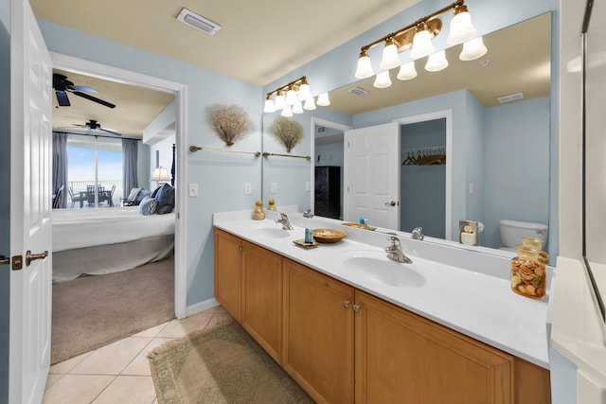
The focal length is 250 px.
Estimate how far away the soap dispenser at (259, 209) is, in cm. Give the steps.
Edge pixels: (258, 200), (258, 220)
True span ≈ 21.1 cm
Apparent span = 220 − 200 = 20 px
Depth = focal length × true span / apparent span = 250 × 21.1 / 20 = 263.8 cm
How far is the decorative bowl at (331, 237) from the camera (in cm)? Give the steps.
Edge pixels: (312, 236), (346, 236)
True span ≈ 22.9 cm
Apparent span = 346 − 312 = 34 px
Depth = focal length × true span / apparent span = 250 × 22.9 / 34 = 168.4 cm
